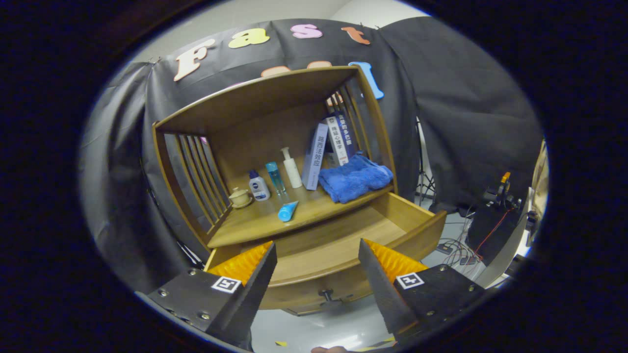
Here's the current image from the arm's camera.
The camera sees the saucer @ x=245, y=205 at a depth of 547 millimetres.
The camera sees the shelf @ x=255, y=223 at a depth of 399 millimetres.
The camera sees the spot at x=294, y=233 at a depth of 500 millimetres.
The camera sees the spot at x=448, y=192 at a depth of 974 millimetres.
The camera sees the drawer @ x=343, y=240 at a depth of 409 millimetres.
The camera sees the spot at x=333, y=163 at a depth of 600 millimetres.
